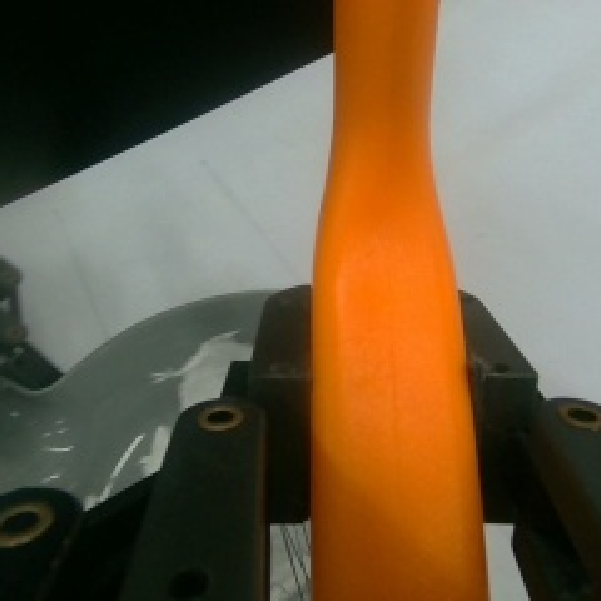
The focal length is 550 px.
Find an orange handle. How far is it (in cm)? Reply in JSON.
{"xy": [396, 504], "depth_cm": 6.9}
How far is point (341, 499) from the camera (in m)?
0.071
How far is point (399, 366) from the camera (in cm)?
7.8
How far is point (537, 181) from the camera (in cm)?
27.3
